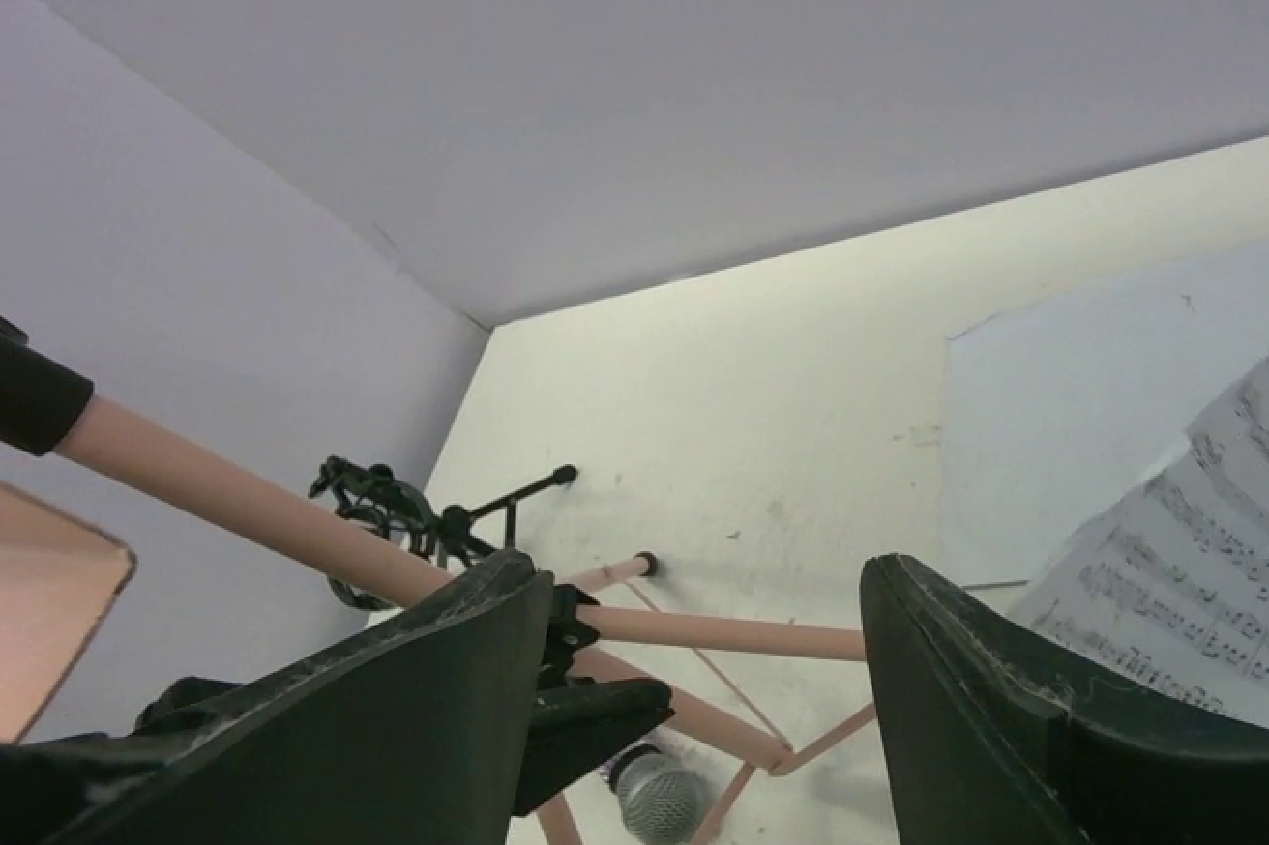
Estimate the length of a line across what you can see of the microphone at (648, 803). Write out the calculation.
Actual size ≈ 4.8 cm
Edges: (629, 830), (677, 763)
Size in the image = sqrt((677 - 629)^2 + (830 - 763)^2) = 82 px
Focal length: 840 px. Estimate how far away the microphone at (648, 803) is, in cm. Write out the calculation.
Distance = focal length * actual size / size in the image = 840 * 4.8 / 82 = 49.2 cm
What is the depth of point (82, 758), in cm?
4.4
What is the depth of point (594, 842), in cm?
57.1
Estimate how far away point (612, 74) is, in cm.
64.1
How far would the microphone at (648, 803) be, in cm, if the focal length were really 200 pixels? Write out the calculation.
Distance = focal length * actual size / size in the image = 200 * 4.8 / 82 = 11.7 cm
